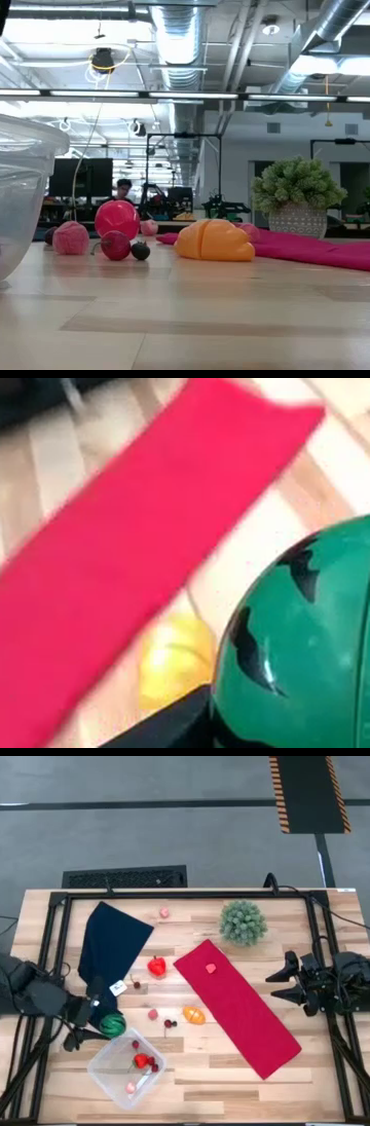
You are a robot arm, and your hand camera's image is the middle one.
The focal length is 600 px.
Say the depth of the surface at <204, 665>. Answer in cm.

35.0 cm

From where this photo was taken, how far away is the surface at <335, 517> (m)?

0.421 m

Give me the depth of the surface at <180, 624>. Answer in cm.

36.5 cm

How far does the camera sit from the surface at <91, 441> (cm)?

61.1 cm

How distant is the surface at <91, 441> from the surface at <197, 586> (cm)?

24.4 cm

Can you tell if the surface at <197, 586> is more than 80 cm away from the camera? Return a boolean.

false

